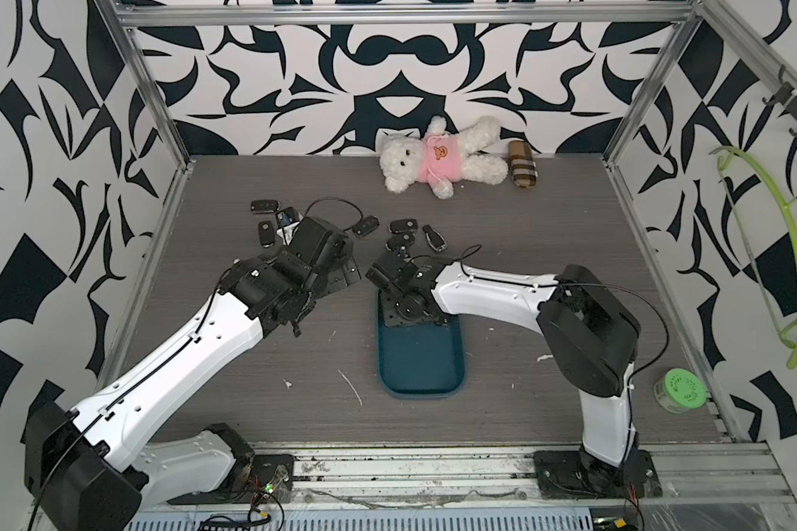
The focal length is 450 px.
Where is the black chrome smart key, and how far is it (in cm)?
(434, 237), 105.1 cm
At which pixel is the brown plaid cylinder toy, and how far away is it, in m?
(524, 169), 1.160 m
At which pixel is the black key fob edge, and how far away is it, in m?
(396, 227), 1.065 m
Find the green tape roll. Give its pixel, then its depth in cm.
(678, 391), 80.5 cm
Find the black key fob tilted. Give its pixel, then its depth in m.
(364, 226), 1.063 m
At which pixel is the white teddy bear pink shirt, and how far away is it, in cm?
(442, 158), 111.2 cm
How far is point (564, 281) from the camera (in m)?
0.543
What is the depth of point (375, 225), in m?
1.073
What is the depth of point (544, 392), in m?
0.850
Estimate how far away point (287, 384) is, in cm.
85.5
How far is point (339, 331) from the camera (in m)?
0.917
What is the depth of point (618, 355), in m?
0.511
